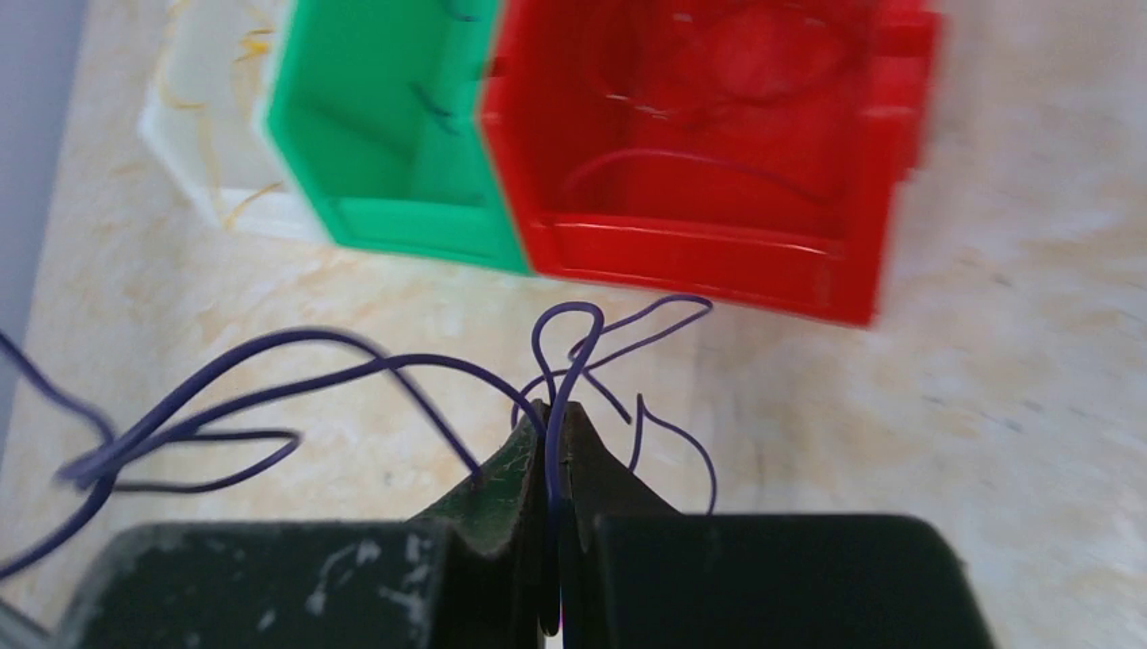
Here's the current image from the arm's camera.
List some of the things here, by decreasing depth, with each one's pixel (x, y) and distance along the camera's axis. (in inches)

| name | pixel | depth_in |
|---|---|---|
| yellow string | [253, 49] | 12.9 |
| white plastic bin | [200, 116] | 12.6 |
| green plastic bin | [372, 110] | 11.0 |
| red plastic bin | [754, 152] | 8.5 |

